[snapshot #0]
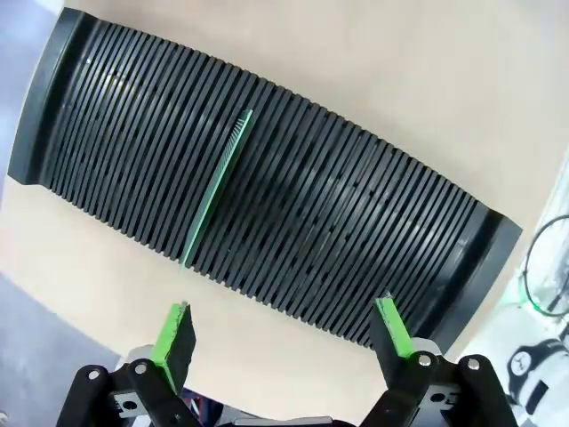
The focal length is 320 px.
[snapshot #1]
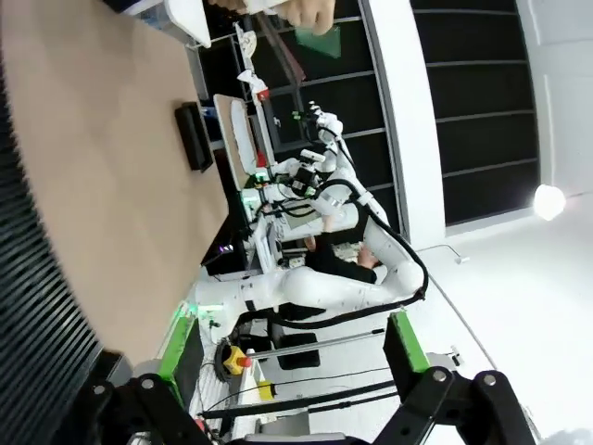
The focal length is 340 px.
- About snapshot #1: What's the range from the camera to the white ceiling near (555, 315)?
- 299.6 centimeters
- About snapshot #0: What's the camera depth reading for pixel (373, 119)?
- 27.2 centimeters
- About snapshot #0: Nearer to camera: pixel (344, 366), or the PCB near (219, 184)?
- the PCB near (219, 184)
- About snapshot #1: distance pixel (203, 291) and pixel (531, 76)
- 605.4 centimeters
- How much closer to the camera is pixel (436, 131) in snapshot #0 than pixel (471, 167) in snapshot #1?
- 473.1 centimeters
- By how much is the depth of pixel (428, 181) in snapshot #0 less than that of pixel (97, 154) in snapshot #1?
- 15.6 centimeters
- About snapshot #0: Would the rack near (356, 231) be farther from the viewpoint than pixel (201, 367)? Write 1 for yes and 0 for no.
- 0
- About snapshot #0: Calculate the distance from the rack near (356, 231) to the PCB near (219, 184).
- 12.1 centimeters
